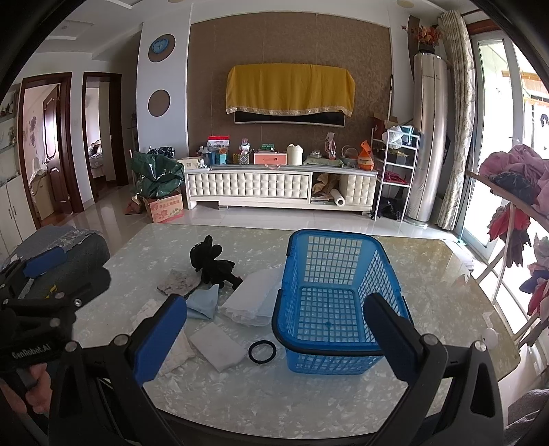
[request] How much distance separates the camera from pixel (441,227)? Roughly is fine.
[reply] 159 centimeters
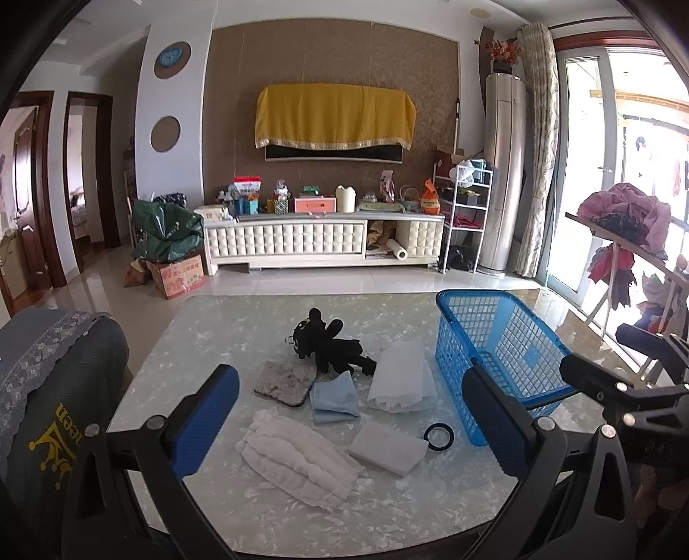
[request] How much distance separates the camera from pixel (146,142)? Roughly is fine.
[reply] 144 centimeters
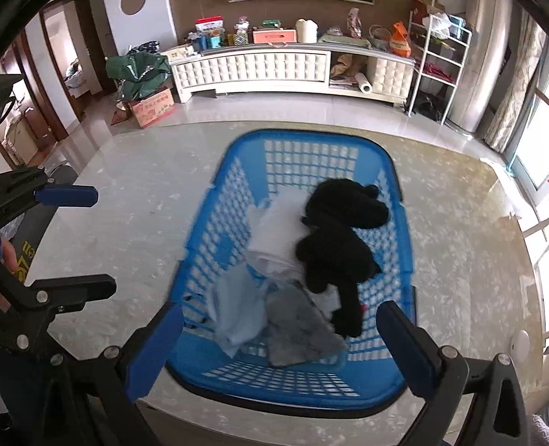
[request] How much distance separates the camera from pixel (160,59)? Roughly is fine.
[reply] 112 centimeters
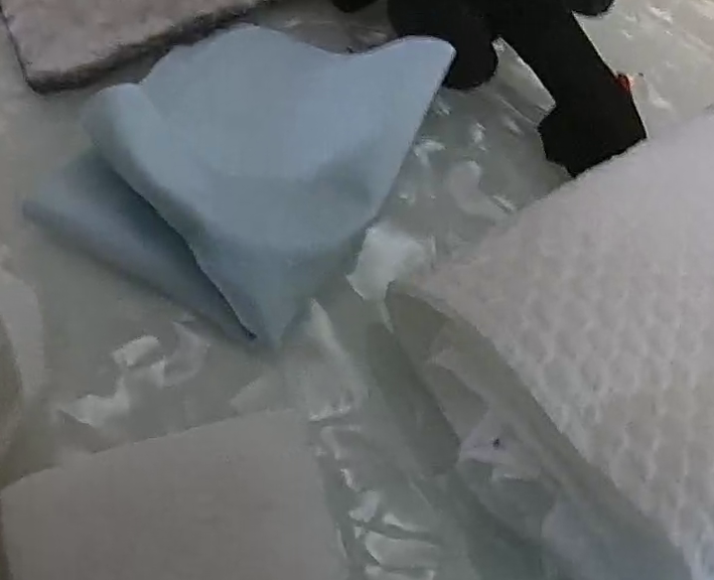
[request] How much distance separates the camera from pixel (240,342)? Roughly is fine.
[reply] 11 centimeters
